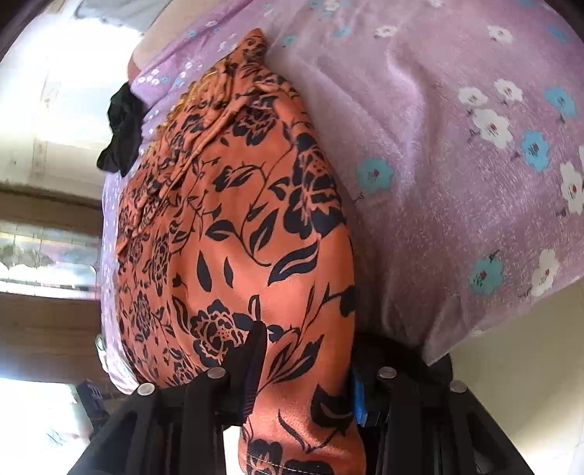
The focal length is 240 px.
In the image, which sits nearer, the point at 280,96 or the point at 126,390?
the point at 280,96

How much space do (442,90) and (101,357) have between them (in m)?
0.962

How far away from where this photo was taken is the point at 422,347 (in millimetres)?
104

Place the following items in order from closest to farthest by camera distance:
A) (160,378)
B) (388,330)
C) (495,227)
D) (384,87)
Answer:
(495,227) < (388,330) < (384,87) < (160,378)

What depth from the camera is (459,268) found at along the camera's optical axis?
0.317ft

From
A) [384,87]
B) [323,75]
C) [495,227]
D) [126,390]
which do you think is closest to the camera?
[495,227]

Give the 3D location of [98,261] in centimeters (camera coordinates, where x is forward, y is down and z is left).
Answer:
(98.3, 9.6, 104.8)

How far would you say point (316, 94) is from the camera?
0.551 ft

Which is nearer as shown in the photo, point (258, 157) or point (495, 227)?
point (495, 227)

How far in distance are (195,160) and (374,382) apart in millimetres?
276

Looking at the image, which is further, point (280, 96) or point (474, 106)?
point (280, 96)

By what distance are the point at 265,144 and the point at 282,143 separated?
0.018 meters

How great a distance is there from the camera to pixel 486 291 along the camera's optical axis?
0.087 metres

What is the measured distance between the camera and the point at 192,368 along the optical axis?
0.188 meters

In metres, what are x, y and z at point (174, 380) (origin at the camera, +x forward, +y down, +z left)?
(0.213, 0.157, 0.136)

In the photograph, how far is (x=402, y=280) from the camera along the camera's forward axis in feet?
0.371

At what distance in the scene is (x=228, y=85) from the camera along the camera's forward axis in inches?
9.74

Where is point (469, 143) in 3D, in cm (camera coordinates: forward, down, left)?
(9.9, -5.6, -9.7)

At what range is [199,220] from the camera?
8.42 inches

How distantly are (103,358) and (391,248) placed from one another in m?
0.867

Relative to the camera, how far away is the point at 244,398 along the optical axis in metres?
0.065

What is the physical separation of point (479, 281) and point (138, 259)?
0.403 meters

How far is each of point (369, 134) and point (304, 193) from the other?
0.058 meters
